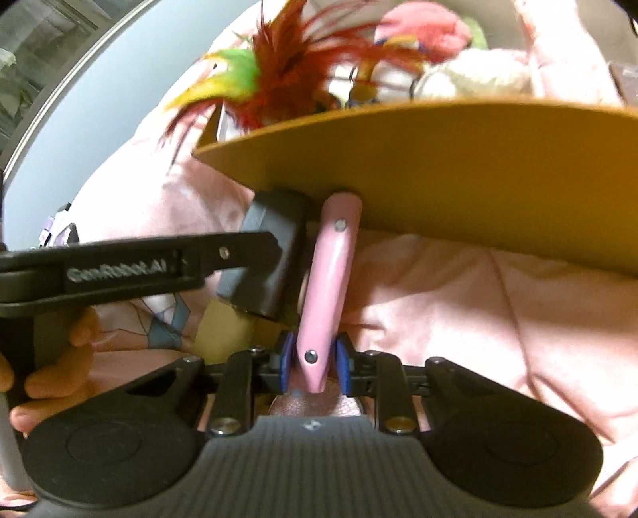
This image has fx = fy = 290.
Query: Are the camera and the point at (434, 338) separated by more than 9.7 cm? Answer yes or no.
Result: yes
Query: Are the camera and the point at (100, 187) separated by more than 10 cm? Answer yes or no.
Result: yes
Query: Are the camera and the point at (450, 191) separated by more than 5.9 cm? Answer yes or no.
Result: yes
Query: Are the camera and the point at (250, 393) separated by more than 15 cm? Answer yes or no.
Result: no
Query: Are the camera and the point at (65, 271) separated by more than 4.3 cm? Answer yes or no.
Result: yes
